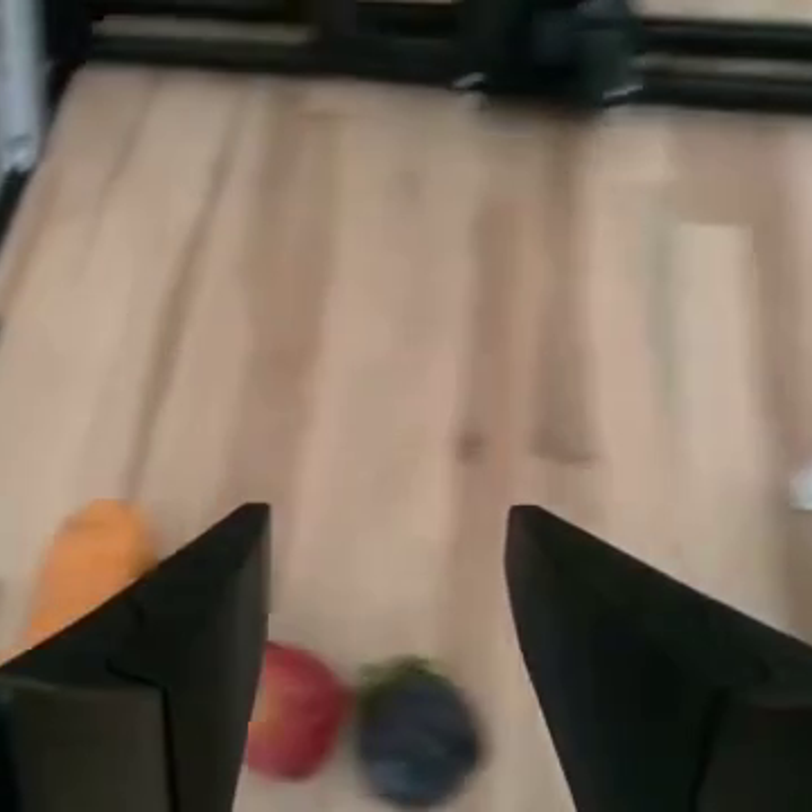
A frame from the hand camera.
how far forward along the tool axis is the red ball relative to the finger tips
163 millimetres
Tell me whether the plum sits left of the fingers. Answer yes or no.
No
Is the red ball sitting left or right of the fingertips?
Left
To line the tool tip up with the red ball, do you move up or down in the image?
Down
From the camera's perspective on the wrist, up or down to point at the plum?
Down
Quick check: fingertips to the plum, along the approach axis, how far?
154 millimetres
